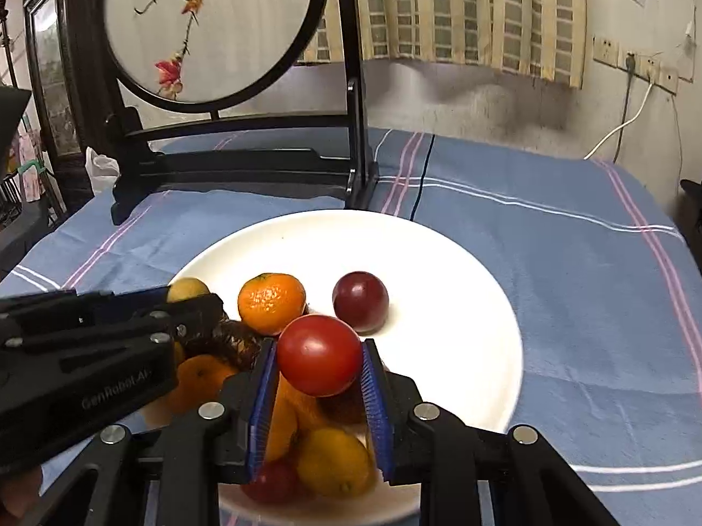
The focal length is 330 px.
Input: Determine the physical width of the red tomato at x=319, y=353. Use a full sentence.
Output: The estimated width of the red tomato at x=319, y=353 is 3.0 centimetres.
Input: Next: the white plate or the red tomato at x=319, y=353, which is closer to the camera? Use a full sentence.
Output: In this photo, of the white plate and the red tomato at x=319, y=353, the one closer to the camera is the red tomato.
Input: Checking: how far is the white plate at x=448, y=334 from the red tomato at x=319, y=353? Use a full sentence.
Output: A string stretched from the white plate at x=448, y=334 to the red tomato at x=319, y=353 would measure 14.7 centimetres.
